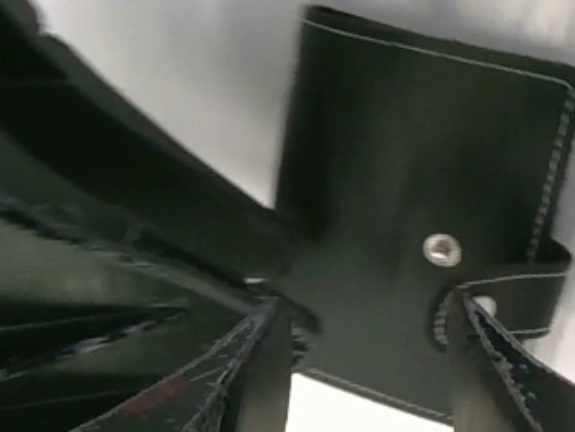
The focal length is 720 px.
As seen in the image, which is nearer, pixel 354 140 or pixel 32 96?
pixel 32 96

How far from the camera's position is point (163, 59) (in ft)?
0.751

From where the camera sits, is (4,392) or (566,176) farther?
(566,176)

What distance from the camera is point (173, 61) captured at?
227mm

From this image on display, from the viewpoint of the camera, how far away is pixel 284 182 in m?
0.203

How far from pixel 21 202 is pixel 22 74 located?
51mm

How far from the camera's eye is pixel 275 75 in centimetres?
21.0

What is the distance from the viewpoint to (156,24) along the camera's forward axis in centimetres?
22.6

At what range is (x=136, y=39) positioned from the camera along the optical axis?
9.12 inches

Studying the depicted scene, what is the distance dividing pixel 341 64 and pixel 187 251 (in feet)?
0.215

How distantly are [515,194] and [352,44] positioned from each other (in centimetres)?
5.5

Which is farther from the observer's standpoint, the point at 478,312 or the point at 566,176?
the point at 566,176

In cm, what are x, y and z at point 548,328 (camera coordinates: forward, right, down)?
(17.6, 6.6, 2.9)

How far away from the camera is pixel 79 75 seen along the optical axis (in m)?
0.166

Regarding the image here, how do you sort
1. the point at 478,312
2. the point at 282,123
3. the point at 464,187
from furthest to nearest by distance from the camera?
the point at 282,123 → the point at 464,187 → the point at 478,312

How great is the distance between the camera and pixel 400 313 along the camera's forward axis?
7.63 inches

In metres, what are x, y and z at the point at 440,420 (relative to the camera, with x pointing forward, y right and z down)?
(0.200, 0.043, 0.058)

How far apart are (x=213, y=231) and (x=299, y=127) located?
36mm

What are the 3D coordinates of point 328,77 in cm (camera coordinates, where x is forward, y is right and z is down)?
(18.5, 1.1, -3.5)

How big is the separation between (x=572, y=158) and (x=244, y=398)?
11.4 centimetres

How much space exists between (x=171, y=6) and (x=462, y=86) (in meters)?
0.099

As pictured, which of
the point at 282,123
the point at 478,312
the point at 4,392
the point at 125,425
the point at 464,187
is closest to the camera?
the point at 125,425

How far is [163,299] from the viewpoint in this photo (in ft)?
0.481
